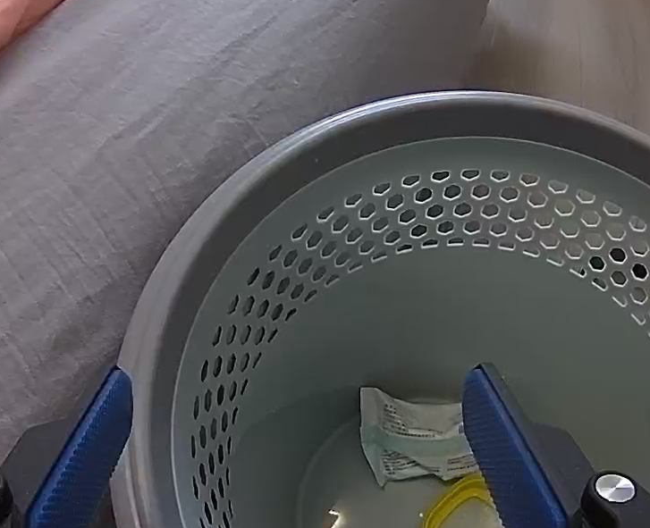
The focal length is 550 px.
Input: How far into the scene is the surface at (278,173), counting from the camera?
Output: 199 millimetres.
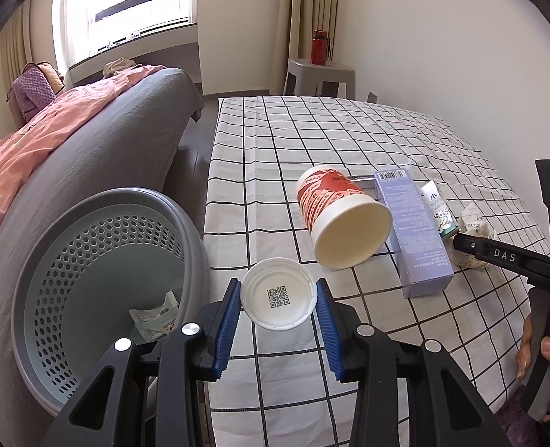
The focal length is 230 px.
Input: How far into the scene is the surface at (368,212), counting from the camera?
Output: 158 millimetres.
